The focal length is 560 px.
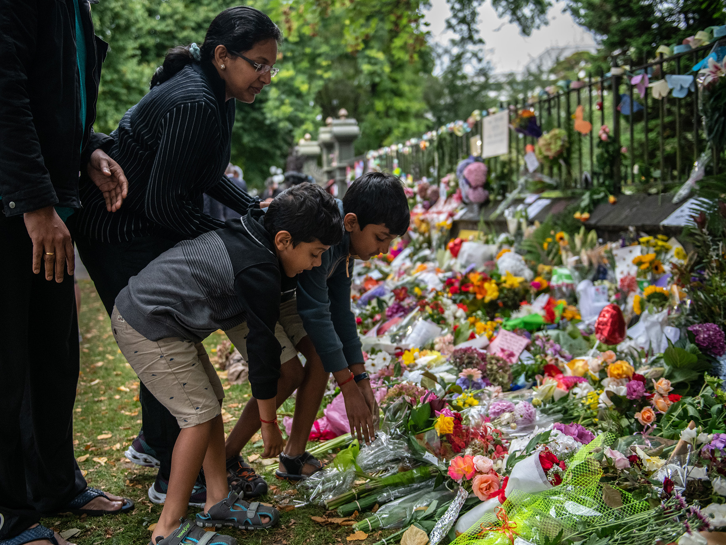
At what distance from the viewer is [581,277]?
12.6 feet

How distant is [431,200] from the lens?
23.8ft

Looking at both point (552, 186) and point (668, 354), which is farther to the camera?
point (552, 186)

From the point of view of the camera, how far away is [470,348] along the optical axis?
284 centimetres

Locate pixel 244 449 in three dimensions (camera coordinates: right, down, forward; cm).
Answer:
(-57, 84, 266)

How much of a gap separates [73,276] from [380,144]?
19.4 metres

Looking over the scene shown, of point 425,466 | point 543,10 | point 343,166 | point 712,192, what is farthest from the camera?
point 343,166

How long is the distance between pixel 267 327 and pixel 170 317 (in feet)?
1.01

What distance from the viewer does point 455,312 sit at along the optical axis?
12.3 feet

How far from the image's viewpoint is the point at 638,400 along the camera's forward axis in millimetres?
2113

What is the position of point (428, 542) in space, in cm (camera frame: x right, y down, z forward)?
(21, 84, 176)

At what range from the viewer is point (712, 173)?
339 centimetres

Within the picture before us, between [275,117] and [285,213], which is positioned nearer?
[285,213]

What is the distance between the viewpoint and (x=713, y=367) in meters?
2.27

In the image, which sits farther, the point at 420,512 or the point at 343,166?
the point at 343,166

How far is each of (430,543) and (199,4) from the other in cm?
1786

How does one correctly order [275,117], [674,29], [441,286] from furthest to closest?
[275,117], [674,29], [441,286]

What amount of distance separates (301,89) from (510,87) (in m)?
8.17

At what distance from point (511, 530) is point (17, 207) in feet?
5.14

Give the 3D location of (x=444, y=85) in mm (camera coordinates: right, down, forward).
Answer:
(3309, -7565, 22750)

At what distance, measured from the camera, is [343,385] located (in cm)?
198

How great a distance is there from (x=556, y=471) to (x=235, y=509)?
1.05 meters

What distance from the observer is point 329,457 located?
8.14 ft
